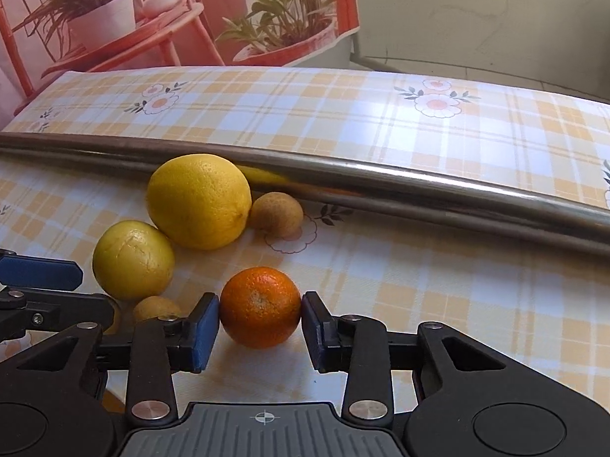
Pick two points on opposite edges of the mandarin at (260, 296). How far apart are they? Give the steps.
Physical span ~ 3.1 cm
Opposite edges: (260, 267), (260, 348)
Span in the image = 348 - 267 = 81 px
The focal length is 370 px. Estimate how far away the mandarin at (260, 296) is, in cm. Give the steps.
Distance from the camera = focal length * physical span / span in the image = 370 * 3.1 / 81 = 14.2 cm
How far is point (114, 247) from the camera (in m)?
0.184
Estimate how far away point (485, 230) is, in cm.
17.2
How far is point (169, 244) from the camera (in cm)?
19.9
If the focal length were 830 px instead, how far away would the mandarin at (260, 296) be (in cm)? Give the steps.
Distance from the camera = focal length * physical span / span in the image = 830 * 3.1 / 81 = 31.8 cm
